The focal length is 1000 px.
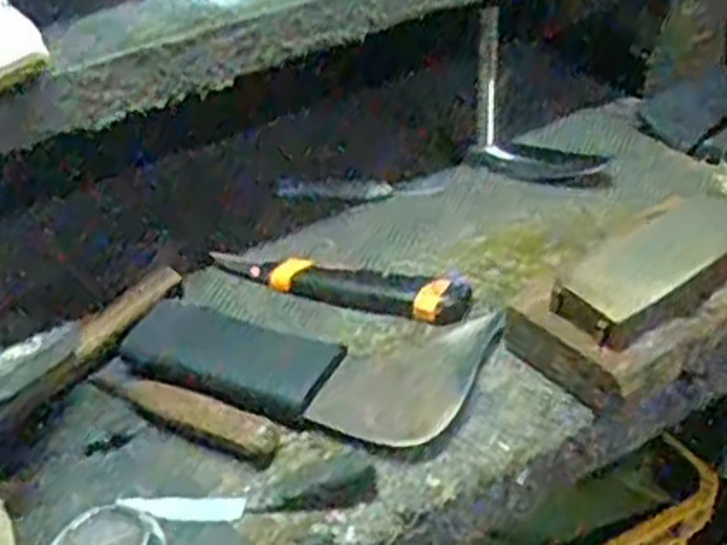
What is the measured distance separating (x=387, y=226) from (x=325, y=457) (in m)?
0.251

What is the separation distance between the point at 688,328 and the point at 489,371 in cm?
12.2

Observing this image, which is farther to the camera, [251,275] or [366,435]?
[251,275]

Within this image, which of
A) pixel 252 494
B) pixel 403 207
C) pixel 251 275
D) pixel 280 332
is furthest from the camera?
pixel 403 207

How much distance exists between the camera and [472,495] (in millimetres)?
553

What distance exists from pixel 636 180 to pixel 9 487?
51.4 centimetres

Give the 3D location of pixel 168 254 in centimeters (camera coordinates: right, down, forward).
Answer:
(-13.2, -1.2, 67.8)

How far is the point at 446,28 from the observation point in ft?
2.574

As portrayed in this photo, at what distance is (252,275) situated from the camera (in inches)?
27.13

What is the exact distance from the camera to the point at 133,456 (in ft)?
1.933

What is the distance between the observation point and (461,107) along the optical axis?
0.810 m

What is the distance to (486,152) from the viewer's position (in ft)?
2.706

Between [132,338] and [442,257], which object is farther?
[442,257]

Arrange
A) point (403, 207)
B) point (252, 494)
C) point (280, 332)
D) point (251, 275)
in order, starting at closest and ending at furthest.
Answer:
point (252, 494) → point (280, 332) → point (251, 275) → point (403, 207)

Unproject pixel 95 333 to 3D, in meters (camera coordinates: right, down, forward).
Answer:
(-0.167, 0.038, 0.626)

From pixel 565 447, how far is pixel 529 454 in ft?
0.085

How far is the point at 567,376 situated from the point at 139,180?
309 mm

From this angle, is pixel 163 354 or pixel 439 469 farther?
pixel 163 354

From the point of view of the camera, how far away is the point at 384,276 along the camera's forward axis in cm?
67.1

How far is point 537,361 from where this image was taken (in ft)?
1.956

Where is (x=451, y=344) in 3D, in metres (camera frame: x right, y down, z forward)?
(0.055, 0.045, 0.617)

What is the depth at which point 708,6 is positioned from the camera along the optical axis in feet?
2.140
